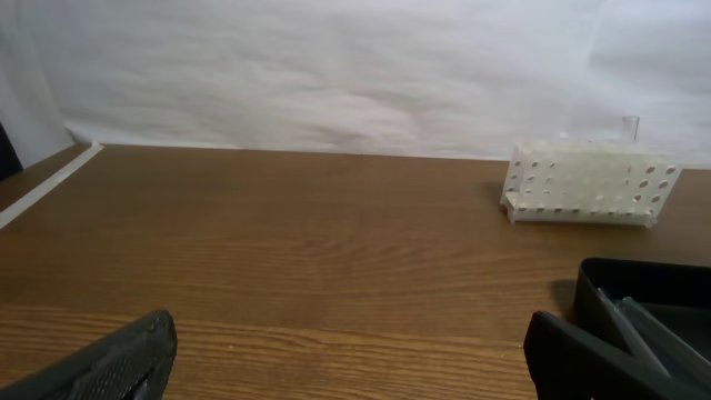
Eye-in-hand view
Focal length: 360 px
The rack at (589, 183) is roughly 0.099 m across.
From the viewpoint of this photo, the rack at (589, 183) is 0.431 m away.
